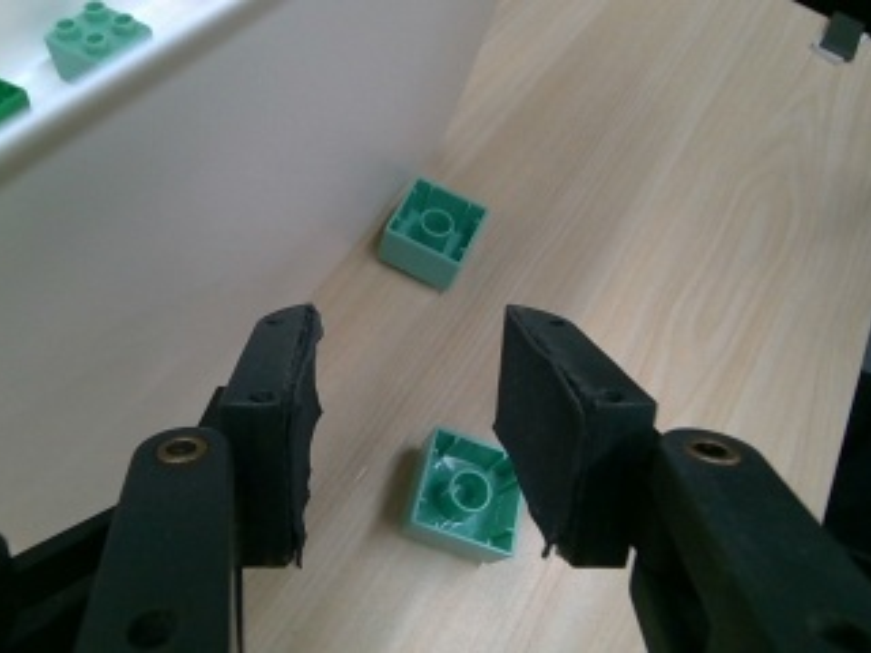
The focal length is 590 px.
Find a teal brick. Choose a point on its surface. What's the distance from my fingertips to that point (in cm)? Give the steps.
Where the fingertips would meet: at (409, 365), depth ≈ 11.4 cm
Teal brick: at (436, 219), depth ≈ 23.3 cm
Forward = object depth - fingertip depth = 23.3 - 11.4 = 11.9 cm
Right of the fingertips ≈ 2.1 cm
Down from the fingertips ≈ -5.0 cm
Straight-line distance = √(forward² + right² + down²) = √(11.9² + 2.1² + (-5.0)²) = 13.1 cm
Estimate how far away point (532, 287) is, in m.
0.246
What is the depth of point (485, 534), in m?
0.186
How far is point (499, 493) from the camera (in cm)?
18.9
